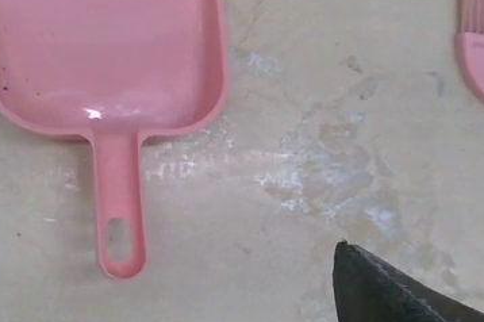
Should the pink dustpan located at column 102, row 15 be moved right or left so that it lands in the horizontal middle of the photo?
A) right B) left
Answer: A
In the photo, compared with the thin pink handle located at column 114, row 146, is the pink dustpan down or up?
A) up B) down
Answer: A
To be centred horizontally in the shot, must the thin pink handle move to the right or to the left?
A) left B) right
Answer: B
